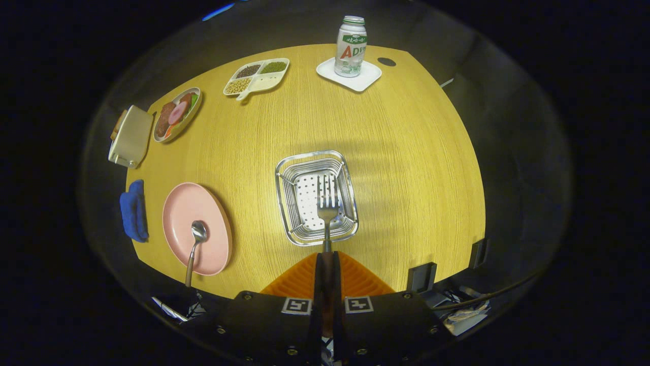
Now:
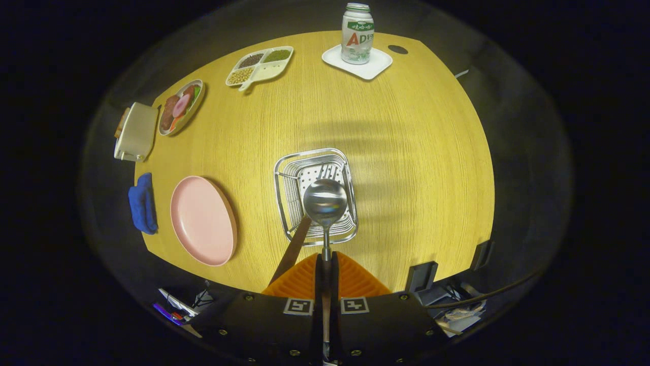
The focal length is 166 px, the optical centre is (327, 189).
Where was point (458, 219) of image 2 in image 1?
[451, 219]
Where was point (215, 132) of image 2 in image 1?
[211, 140]
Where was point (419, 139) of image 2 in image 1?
[408, 146]
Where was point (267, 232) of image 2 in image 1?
[263, 239]
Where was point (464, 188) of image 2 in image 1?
[454, 190]
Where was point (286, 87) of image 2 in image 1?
[282, 98]
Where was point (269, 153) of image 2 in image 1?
[265, 161]
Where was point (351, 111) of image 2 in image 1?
[344, 121]
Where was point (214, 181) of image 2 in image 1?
[209, 189]
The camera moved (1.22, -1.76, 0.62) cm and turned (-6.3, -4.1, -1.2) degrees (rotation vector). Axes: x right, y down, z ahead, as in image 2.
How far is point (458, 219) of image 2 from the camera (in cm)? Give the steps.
Same point in image 1: (451, 219)
Lens distortion: too large to triangulate
Estimated depth ≈ 22.7 cm
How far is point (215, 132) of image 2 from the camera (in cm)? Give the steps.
Same point in image 1: (211, 140)
Lens distortion: too large to triangulate
Estimated depth ≈ 28.1 cm
